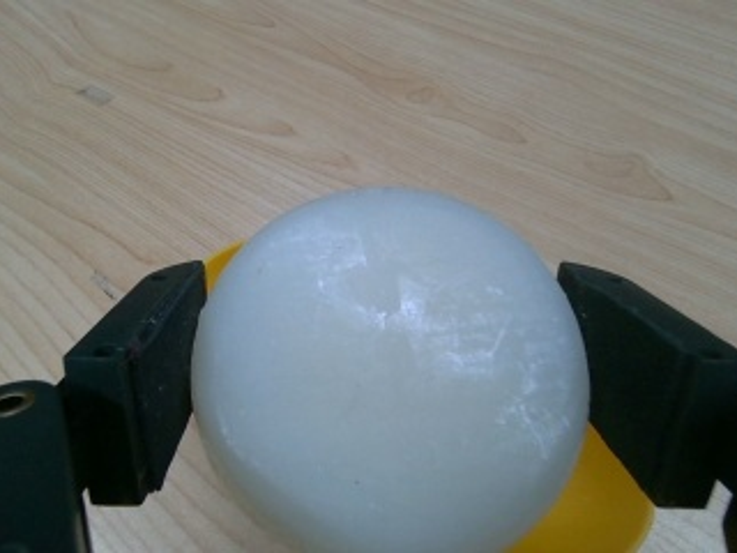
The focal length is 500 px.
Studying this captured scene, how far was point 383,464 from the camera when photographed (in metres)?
0.070

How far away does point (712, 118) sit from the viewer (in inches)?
9.84

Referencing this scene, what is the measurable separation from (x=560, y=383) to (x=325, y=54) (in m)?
0.251

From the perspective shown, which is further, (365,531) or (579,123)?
(579,123)

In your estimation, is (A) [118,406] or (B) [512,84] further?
(B) [512,84]

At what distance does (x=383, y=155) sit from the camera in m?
0.240

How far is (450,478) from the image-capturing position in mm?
70

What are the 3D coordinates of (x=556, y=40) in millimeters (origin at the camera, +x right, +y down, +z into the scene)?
(103, -130, 282)

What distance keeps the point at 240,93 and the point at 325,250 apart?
213 mm

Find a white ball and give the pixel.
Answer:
(392, 369)

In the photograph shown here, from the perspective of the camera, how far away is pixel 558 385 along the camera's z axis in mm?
77

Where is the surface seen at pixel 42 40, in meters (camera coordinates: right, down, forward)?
(-0.198, -0.144, 0.290)

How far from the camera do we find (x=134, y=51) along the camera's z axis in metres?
0.283

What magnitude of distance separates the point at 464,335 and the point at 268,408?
0.103 ft

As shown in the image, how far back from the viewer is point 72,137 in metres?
0.249

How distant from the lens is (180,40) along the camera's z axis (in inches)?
11.33

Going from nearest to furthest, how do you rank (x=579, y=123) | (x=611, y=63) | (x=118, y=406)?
(x=118, y=406) → (x=579, y=123) → (x=611, y=63)

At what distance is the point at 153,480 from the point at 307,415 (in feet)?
0.079
